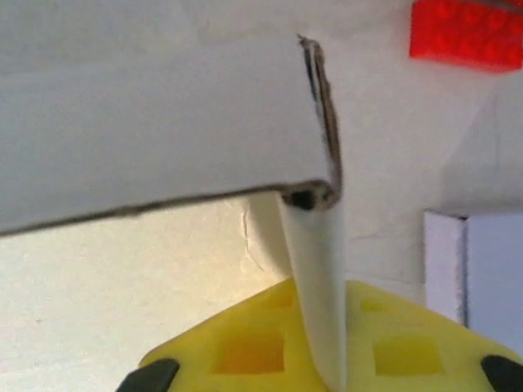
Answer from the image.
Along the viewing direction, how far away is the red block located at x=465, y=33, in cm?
24.9 centimetres
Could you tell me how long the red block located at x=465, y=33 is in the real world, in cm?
6.3 centimetres
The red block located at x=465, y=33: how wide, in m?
0.033 metres
